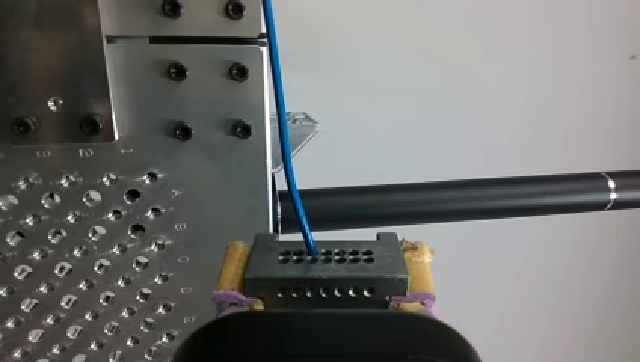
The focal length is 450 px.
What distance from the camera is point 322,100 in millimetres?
460

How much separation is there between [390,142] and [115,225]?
1.037 feet

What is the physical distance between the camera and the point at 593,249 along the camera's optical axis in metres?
0.66

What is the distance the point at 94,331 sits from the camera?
0.855 ft

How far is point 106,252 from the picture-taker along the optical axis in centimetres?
24.9

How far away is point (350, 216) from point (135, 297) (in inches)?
5.52

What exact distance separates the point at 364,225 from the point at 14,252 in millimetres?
204

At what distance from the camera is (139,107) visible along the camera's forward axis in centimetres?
23.1

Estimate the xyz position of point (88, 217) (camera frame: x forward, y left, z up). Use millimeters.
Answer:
(242, 124, -13)

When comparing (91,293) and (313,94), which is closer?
(91,293)

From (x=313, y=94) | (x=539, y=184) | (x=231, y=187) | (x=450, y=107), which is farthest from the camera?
(x=450, y=107)

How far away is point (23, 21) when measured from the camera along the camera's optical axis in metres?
0.21

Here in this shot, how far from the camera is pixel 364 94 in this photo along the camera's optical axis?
0.47m

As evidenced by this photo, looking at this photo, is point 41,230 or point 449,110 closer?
point 41,230

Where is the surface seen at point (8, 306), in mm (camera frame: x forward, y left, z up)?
(247, 171, -62)

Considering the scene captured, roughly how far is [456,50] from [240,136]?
0.32 metres

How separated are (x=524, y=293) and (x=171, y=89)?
0.60 m

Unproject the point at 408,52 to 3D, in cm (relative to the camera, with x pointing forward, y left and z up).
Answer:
(46.3, -8.8, 14.4)

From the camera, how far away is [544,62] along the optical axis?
0.50 meters

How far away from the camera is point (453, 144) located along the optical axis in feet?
1.67

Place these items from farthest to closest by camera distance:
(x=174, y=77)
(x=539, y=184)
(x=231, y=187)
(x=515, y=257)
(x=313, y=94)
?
(x=515, y=257) → (x=313, y=94) → (x=539, y=184) → (x=231, y=187) → (x=174, y=77)

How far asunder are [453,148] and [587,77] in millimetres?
175
